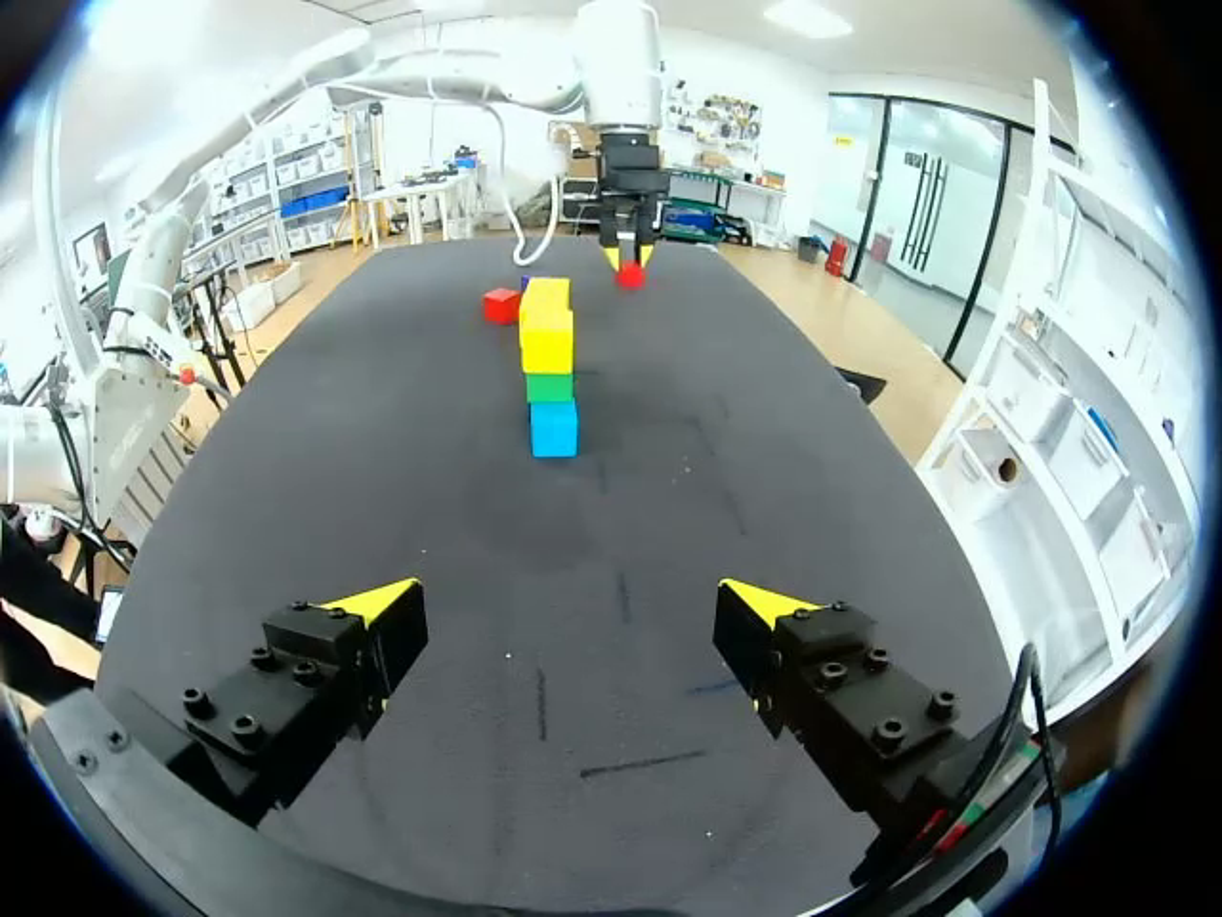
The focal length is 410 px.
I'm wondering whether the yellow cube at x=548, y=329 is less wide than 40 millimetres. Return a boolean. True
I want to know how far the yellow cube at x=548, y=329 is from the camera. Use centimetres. About 23 centimetres.
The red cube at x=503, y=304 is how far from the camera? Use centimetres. About 41 centimetres.
